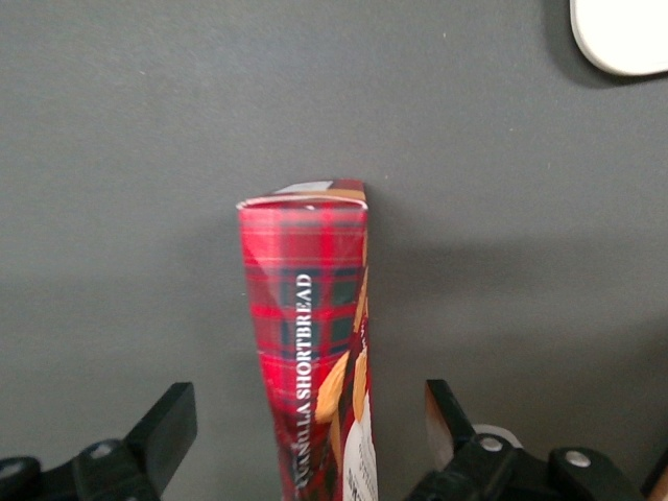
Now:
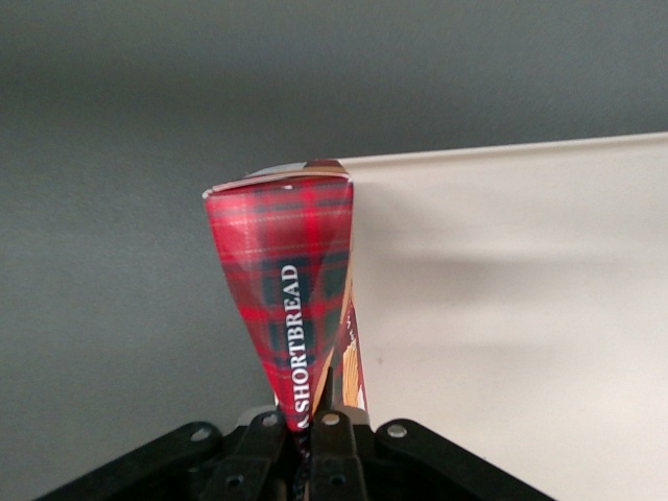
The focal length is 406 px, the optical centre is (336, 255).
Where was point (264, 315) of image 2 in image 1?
moved
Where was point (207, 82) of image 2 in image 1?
out of view
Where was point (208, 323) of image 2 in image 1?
out of view
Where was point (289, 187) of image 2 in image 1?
moved
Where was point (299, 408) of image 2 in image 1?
moved
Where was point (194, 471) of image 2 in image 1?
on the gripper
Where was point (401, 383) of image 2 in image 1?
out of view
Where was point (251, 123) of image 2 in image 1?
out of view
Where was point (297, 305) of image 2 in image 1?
moved
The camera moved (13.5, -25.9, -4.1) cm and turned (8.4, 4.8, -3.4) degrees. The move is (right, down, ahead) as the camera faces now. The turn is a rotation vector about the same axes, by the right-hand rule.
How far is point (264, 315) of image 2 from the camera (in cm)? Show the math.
In image 1: it moved, so can't triangulate
Depth by eye: about 11.1 cm
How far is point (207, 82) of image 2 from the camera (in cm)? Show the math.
In image 1: out of view, so can't triangulate
Depth by eye: about 24.8 cm
